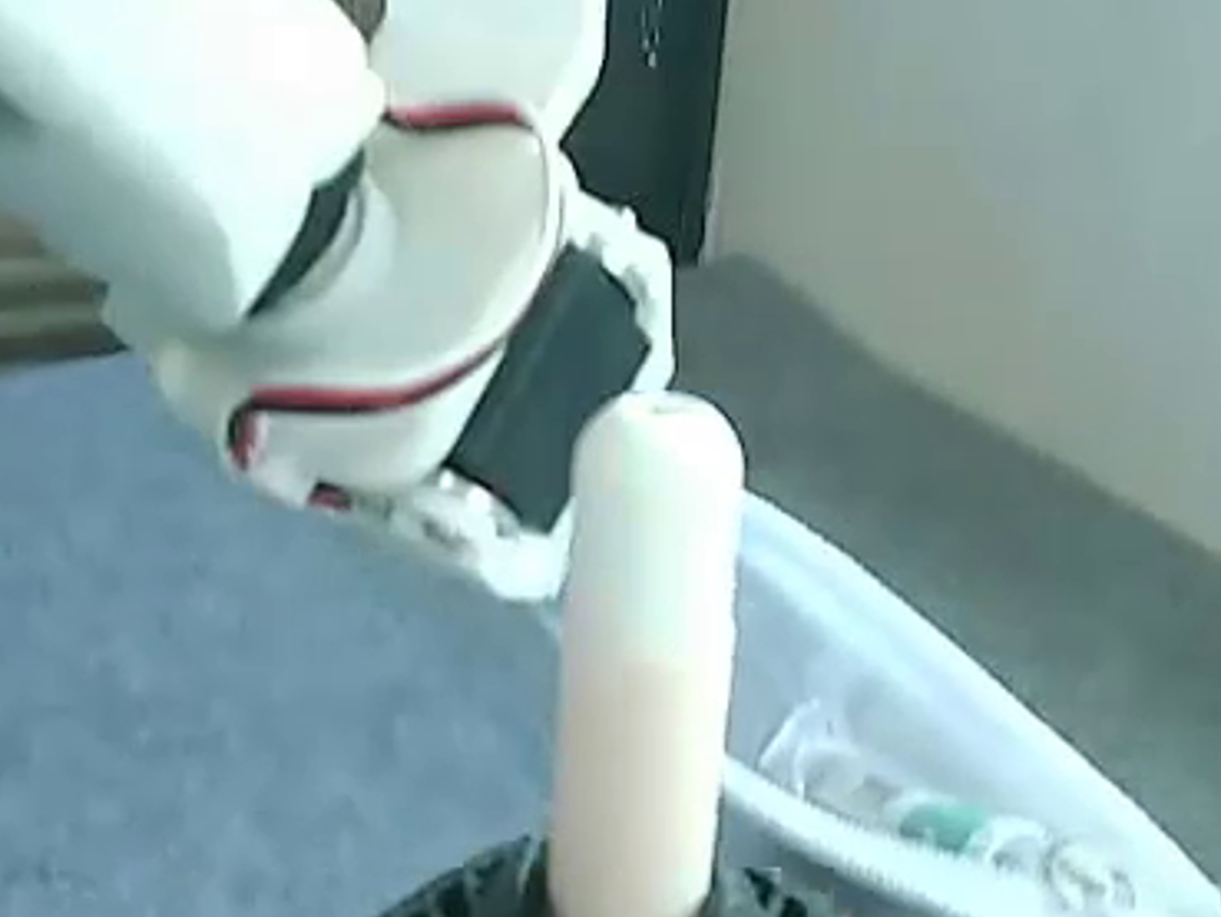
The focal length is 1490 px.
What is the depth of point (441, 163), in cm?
18.4
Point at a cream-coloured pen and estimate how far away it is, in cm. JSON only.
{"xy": [636, 706], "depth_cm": 10.8}
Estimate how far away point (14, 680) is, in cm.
43.9
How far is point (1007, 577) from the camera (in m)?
0.54
